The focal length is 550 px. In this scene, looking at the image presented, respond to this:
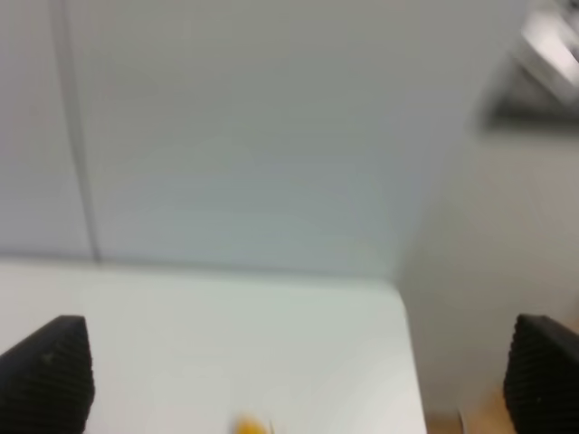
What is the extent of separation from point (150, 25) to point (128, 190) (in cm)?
21.2

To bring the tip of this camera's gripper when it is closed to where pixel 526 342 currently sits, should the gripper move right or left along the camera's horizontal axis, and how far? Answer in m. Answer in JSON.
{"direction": "right", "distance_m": 0.045}

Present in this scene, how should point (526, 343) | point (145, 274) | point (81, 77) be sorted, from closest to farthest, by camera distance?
point (526, 343) → point (81, 77) → point (145, 274)

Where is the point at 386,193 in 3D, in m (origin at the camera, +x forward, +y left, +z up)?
(0.625, -0.108, 0.027)

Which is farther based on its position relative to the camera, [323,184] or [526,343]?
[323,184]

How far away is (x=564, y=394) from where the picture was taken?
10.0 cm

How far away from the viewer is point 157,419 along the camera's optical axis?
583 millimetres

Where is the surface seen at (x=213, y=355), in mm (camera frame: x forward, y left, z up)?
(643, 90, -161)

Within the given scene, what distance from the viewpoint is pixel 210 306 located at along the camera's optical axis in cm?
69.1

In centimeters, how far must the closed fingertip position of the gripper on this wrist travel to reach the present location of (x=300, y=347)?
55.6

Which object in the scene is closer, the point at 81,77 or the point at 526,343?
the point at 526,343

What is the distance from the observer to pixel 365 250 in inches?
27.63

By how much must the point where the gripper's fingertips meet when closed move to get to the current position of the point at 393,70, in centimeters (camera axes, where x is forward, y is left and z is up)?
(38.6, -9.0, 16.5)

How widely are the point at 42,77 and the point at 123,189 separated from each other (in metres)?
0.15

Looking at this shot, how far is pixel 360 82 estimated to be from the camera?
517 mm

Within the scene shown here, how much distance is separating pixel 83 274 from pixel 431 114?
469 millimetres

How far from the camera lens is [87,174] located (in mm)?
613

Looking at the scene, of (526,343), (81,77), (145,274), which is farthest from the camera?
(145,274)

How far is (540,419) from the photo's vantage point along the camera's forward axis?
108 mm

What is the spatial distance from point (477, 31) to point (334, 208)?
0.25 meters

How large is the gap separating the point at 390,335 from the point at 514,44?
0.36 metres

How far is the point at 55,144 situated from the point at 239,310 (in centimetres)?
28.7

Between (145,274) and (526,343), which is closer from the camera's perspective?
(526,343)

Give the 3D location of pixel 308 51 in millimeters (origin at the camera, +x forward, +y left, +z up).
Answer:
(495, -15, 149)

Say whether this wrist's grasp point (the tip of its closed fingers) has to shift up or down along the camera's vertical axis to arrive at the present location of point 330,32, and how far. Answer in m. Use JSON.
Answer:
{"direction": "up", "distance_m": 0.191}

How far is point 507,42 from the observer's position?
0.48m

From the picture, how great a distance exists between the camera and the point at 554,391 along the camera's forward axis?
0.338 ft
